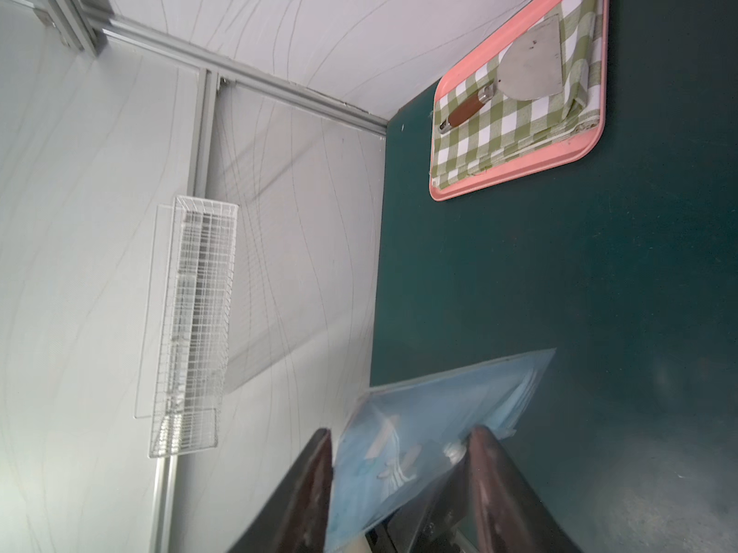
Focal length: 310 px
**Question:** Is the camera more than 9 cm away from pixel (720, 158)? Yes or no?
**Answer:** yes

